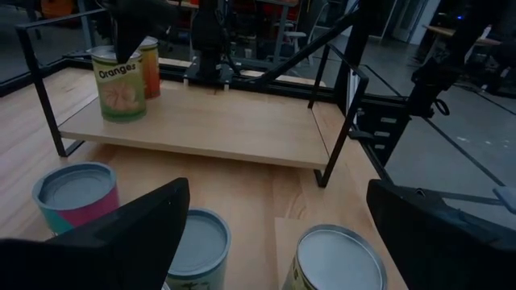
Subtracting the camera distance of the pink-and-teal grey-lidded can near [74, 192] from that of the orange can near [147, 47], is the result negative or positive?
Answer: Positive
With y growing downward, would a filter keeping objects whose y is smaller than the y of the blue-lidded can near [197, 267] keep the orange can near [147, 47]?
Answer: Yes
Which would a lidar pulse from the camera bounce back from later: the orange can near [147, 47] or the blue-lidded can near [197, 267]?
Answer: The orange can
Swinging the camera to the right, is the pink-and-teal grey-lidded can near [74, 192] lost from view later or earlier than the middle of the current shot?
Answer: Earlier
